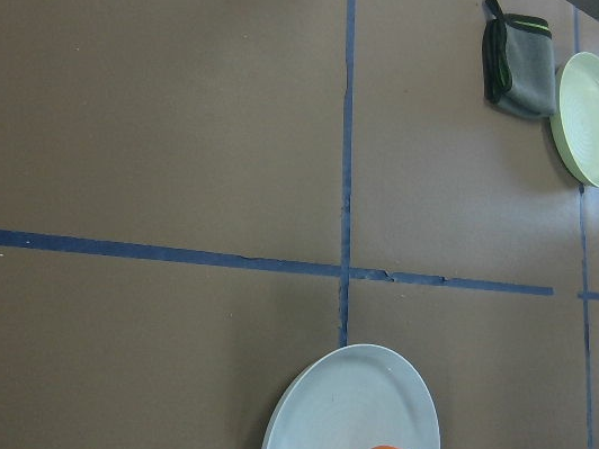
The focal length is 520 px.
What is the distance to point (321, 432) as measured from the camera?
17.04 inches

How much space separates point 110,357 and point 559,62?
2.211 ft

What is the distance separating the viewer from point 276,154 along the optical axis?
43.6 cm

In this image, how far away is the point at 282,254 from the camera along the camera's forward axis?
0.430 meters

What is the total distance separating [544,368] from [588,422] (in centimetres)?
11.5

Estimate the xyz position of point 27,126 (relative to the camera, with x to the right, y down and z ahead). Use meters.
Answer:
(-0.174, -0.063, 0.328)

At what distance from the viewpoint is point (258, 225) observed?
0.420 m

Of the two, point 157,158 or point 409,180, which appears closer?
point 157,158

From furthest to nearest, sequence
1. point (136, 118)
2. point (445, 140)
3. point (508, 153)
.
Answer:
point (508, 153) > point (445, 140) > point (136, 118)

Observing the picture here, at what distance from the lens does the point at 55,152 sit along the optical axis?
13.24 inches

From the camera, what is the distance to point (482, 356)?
0.562m

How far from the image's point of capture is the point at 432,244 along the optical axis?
0.535 metres

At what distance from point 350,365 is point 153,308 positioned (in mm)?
180

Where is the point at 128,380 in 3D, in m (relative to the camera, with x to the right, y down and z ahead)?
(-0.115, 0.106, 0.350)

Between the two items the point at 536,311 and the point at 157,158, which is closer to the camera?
the point at 157,158

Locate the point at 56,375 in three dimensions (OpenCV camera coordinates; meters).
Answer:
(-0.153, 0.095, 0.325)

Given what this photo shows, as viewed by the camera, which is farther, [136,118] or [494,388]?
[494,388]

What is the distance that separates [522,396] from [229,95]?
1.512 ft

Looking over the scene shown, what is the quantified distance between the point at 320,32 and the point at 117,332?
0.313 m

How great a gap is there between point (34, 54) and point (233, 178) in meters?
0.162

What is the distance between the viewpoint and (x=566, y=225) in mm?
681

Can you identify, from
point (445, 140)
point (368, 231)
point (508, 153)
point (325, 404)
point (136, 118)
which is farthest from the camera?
point (508, 153)

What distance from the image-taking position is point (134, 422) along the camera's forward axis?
35.0 cm
